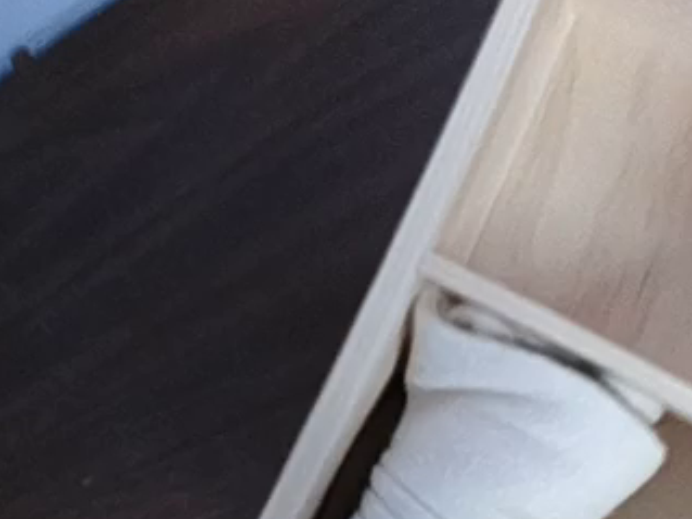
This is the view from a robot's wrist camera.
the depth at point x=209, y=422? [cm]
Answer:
Roughly 19.7 centimetres.
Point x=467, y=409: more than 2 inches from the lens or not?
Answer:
Yes
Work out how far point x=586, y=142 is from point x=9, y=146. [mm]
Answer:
Straight line: 185 millimetres.
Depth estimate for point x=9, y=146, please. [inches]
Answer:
It's roughly 9.1 inches from the lens.
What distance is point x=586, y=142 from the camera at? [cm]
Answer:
It's about 17.6 centimetres away.
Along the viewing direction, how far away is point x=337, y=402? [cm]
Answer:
Looks like 13.9 centimetres.
